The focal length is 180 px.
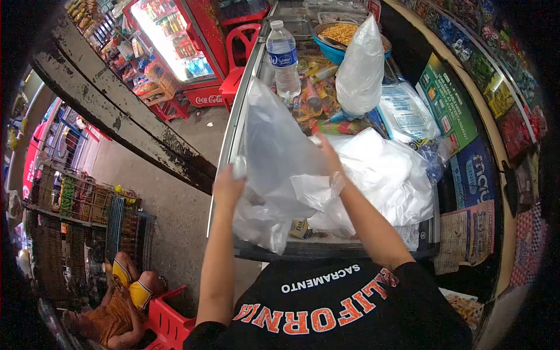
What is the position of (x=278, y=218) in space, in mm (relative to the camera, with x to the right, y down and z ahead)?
(-3, 89, 387)

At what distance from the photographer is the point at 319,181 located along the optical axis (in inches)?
10.63

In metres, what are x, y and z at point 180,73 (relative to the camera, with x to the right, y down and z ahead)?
(-0.955, -1.002, 1.326)

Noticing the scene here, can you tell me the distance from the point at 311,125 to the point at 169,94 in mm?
1451

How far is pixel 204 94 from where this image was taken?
1.583 metres

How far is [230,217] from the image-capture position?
0.341 m

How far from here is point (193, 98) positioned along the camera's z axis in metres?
1.636

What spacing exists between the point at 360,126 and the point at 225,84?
122.1 cm

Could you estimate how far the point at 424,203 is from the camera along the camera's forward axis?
343 mm

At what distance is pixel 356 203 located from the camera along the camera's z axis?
0.295 m

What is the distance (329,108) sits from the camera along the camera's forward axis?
0.662m

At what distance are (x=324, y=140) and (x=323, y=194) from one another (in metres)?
0.162

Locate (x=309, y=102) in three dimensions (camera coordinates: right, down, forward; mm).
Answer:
(116, -295, 657)

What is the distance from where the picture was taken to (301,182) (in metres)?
0.265

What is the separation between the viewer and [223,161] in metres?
0.503

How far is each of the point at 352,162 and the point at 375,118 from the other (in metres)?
0.176

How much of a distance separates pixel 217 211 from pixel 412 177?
0.474m
